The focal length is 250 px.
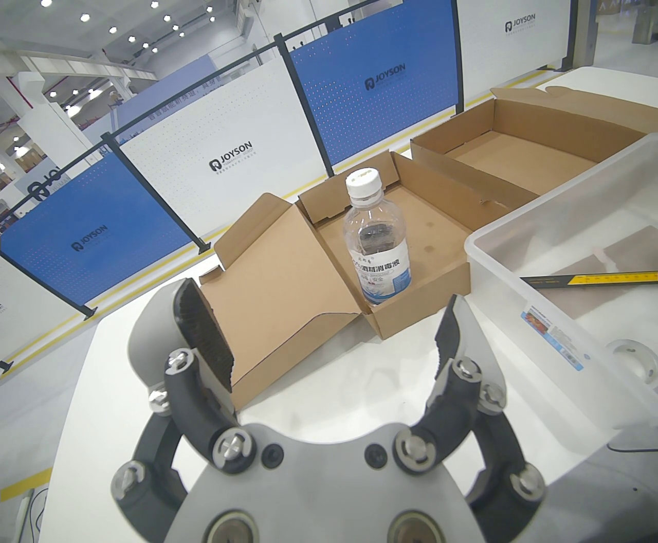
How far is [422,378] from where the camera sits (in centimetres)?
26.6

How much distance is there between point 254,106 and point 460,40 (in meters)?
1.913

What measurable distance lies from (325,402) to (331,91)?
97.53 inches

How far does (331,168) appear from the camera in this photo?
7.963 feet

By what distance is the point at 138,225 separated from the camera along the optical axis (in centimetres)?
222.4

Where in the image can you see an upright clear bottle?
(378, 252)

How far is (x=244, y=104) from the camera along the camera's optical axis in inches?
75.71

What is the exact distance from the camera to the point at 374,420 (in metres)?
0.257

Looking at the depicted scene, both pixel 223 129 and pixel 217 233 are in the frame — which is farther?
pixel 217 233

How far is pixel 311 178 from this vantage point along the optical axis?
96.83 inches

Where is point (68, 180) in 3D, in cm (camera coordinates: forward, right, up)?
(190.7, -214.8, 85.5)

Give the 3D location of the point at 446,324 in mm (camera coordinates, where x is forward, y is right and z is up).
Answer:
(109, 55, -19)

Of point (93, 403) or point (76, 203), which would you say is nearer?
point (93, 403)

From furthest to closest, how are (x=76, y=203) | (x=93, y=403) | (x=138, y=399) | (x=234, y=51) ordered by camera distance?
1. (x=234, y=51)
2. (x=76, y=203)
3. (x=93, y=403)
4. (x=138, y=399)

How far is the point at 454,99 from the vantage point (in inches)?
92.01

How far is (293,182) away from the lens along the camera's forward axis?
243.2cm

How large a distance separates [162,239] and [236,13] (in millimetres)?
2757

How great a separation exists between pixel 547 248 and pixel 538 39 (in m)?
3.538
